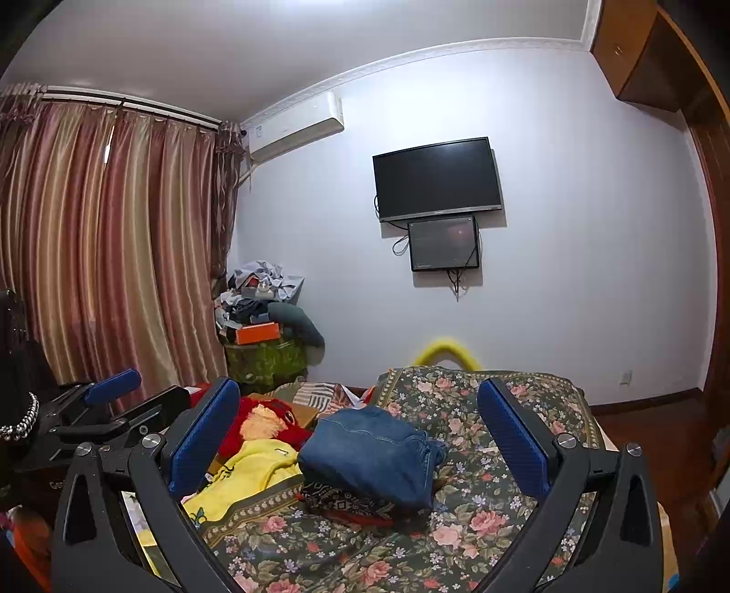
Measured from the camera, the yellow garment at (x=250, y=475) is 0.51 metres away.
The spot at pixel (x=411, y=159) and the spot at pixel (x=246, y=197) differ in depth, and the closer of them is the spot at pixel (x=411, y=159).
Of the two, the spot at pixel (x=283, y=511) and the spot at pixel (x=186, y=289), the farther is the spot at pixel (x=186, y=289).
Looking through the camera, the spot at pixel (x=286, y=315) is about 1.73 metres away.
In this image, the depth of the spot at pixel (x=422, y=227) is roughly 1.49 metres.
